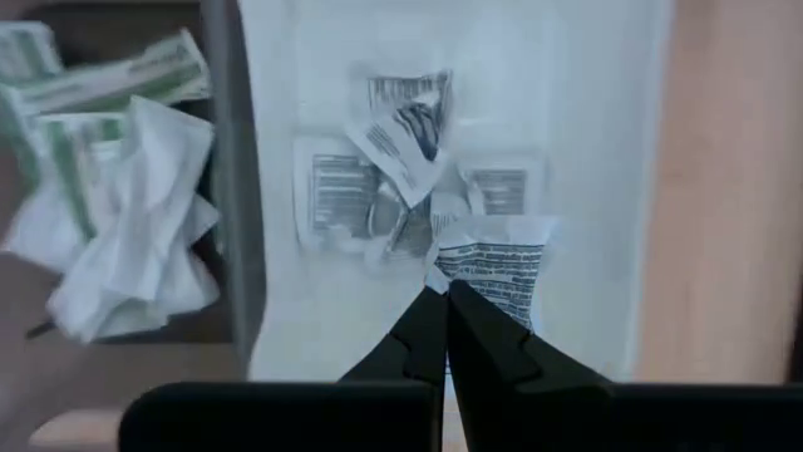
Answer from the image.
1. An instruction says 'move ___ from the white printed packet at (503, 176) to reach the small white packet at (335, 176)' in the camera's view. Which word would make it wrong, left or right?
right
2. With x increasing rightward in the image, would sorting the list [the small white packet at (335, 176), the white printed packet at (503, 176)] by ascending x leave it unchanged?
yes
